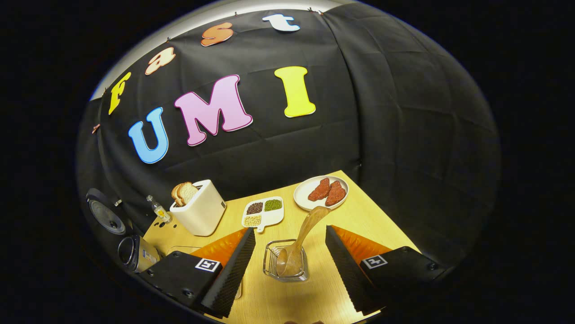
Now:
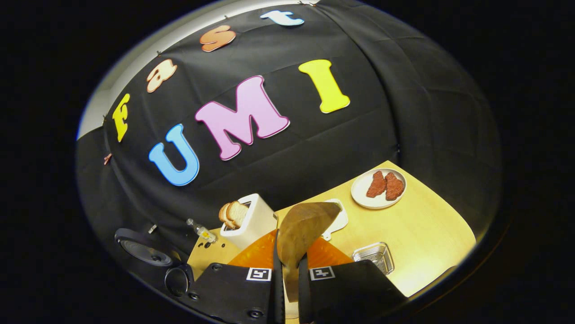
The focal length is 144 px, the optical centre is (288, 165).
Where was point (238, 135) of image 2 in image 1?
[206, 125]
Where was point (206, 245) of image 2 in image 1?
[161, 224]
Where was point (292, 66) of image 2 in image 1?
[270, 69]
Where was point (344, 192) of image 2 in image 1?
[289, 192]
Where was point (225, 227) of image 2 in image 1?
[175, 205]
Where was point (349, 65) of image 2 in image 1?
[325, 75]
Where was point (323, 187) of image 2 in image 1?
[276, 186]
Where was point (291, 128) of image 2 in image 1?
[253, 126]
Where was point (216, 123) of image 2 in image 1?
[190, 112]
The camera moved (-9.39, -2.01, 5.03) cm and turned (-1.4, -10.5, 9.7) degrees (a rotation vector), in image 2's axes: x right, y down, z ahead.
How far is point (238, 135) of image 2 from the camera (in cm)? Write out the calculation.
Same point in image 1: (206, 125)
Lens distortion: too large to triangulate
Depth ≈ 59.4 cm
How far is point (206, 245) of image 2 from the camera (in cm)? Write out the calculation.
Same point in image 1: (161, 224)
Lens distortion: too large to triangulate
Depth ≈ 57.9 cm
